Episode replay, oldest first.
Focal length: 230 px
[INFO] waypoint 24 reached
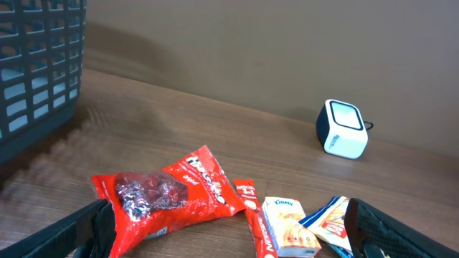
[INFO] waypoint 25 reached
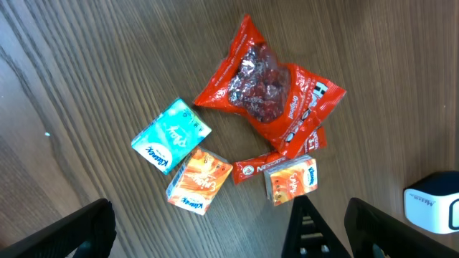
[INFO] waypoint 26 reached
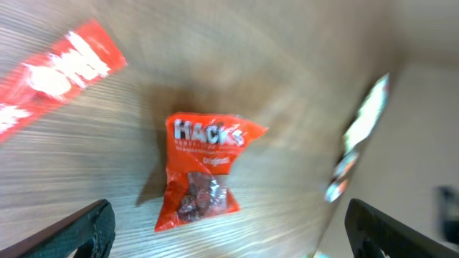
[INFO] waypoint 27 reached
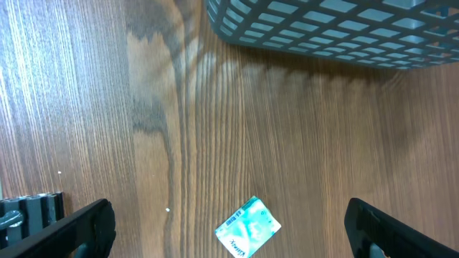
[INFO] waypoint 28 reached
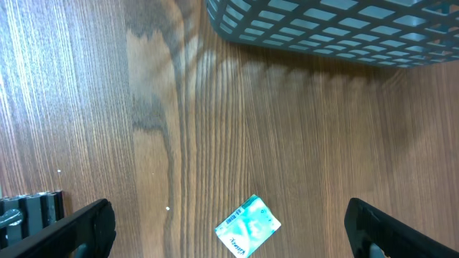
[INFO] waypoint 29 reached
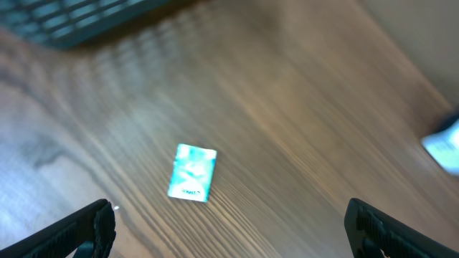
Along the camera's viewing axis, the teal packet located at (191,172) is 32.4 cm out.
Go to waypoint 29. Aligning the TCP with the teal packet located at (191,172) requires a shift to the left.
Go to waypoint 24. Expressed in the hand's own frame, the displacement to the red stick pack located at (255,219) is 3.3 cm to the right, 15.9 cm down and 14.2 cm forward.
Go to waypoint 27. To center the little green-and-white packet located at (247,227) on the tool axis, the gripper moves 2.4 cm to the right and 17.9 cm down.
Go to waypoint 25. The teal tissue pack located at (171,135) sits 17.1 cm from the gripper's fingertips.
